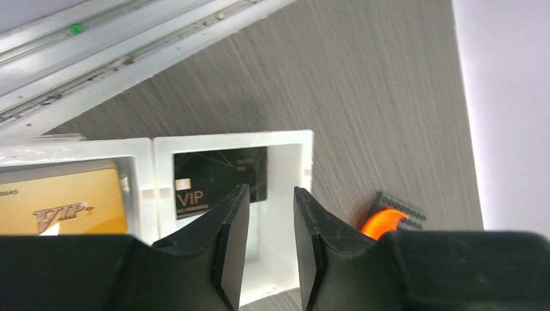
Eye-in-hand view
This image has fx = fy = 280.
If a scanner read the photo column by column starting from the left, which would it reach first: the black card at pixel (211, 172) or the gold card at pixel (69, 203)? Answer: the gold card
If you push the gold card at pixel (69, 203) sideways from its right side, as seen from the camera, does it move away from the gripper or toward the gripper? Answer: away from the gripper
